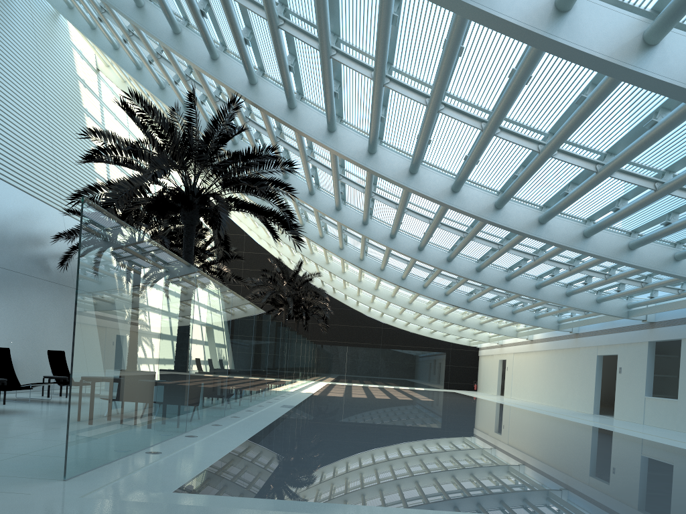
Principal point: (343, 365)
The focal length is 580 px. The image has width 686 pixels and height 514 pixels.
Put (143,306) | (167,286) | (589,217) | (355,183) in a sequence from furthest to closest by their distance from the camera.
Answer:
(355,183), (589,217), (167,286), (143,306)

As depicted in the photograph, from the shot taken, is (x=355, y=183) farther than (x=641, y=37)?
Yes

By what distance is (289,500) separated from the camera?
17.6ft

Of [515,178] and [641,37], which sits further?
[515,178]

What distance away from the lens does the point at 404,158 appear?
39.8 feet

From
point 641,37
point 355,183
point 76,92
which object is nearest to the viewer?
point 641,37

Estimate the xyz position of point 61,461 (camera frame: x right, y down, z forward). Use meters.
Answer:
(-3.05, 1.04, 6.33)

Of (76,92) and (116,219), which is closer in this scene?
(116,219)

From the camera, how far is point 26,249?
652 inches

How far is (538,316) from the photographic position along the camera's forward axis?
23686mm

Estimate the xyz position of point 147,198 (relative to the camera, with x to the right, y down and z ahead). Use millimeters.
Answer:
(-4177, -3567, 12451)

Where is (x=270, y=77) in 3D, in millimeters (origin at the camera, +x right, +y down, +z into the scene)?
(-1525, -6053, 12251)

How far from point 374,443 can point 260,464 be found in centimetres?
311

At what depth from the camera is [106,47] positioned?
1834 centimetres

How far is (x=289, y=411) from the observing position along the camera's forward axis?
15091mm

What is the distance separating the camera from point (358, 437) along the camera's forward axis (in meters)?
10.6

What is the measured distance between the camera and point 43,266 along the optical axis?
1740 cm

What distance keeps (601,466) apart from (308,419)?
6.44 m

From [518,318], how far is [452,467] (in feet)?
57.8

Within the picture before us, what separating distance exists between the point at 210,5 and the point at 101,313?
7.86 m

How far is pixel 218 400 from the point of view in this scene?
11.5m

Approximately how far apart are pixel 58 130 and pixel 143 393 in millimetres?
16662

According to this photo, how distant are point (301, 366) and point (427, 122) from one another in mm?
21297
